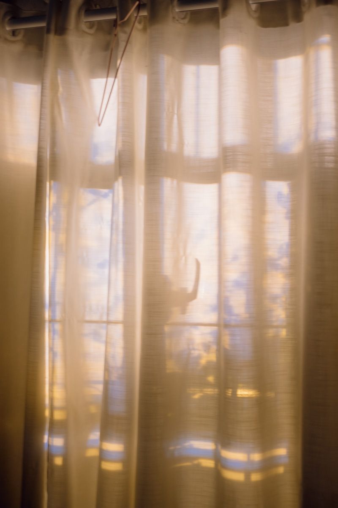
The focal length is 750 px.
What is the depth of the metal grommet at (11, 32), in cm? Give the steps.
Edge pixels: (3, 14), (20, 40)
Real span ≈ 6.9 cm
Span in pixels = √((20 - 3)² + (40 - 14)²) = 31 px
Distance from the camera = focal length × real span / span in pixels = 750 × 6.9 / 31 = 166.9 cm
